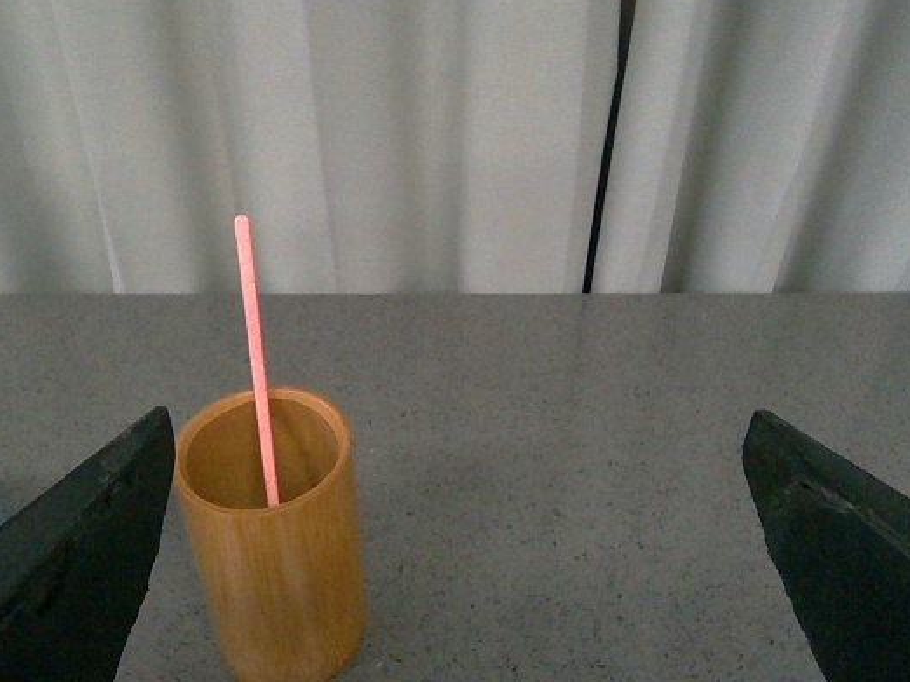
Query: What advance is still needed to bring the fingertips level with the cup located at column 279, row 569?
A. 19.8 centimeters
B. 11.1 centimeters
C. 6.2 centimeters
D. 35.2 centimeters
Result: B.
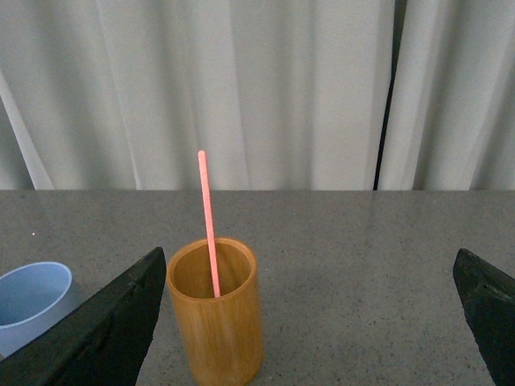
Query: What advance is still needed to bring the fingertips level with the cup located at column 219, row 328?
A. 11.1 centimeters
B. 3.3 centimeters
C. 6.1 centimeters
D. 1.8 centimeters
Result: A.
